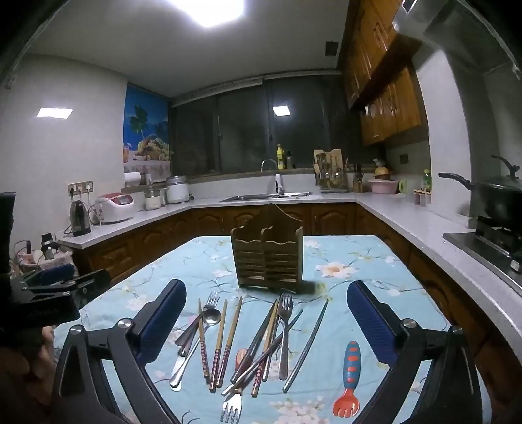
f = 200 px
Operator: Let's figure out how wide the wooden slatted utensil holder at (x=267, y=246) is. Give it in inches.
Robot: roughly 6.0 in
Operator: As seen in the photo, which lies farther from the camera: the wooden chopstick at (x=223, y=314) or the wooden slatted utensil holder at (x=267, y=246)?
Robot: It would be the wooden slatted utensil holder.
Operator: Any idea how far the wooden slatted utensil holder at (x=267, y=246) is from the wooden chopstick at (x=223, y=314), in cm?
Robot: Just about 16.2 cm.
